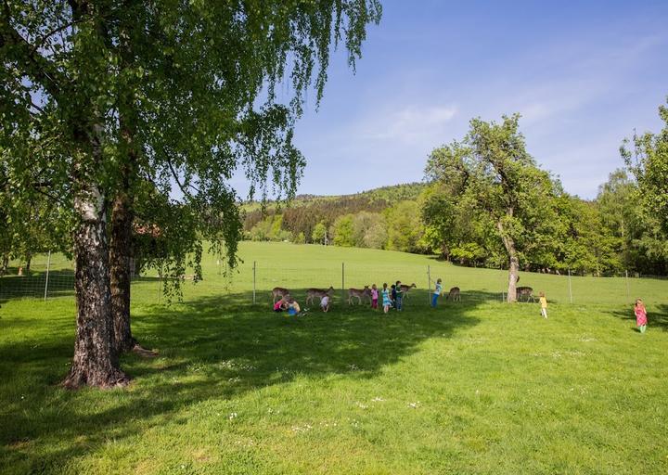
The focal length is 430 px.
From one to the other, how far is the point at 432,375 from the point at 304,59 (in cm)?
1027

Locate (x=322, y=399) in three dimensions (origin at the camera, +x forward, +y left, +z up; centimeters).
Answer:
(941, 26, -357)

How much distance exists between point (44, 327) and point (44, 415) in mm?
10451

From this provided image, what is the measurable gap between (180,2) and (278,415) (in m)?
8.15

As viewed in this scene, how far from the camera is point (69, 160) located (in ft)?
26.0

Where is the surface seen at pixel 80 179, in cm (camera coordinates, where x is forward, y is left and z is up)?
(823, 489, 112)

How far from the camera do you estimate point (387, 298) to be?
2480 cm

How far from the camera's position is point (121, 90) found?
7.01 meters

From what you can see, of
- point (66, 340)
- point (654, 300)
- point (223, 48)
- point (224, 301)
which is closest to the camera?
point (223, 48)

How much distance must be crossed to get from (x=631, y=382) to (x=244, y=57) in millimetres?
13122

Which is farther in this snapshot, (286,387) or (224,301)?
(224,301)

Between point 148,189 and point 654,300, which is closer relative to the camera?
point 148,189

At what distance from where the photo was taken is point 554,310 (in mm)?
27172

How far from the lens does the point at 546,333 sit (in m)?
19.4

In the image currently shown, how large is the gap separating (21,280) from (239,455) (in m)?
33.5

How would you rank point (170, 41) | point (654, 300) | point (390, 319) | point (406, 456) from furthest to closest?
point (654, 300), point (390, 319), point (170, 41), point (406, 456)

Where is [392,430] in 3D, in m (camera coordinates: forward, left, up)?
(7.92, -1.09, -3.57)

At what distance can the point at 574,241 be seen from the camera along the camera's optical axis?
73.1 m

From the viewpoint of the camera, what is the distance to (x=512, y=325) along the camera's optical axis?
2144 cm

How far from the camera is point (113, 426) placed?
7375mm

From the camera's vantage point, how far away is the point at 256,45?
32.1 ft

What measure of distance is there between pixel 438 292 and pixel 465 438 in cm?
2102

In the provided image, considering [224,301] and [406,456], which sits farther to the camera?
[224,301]
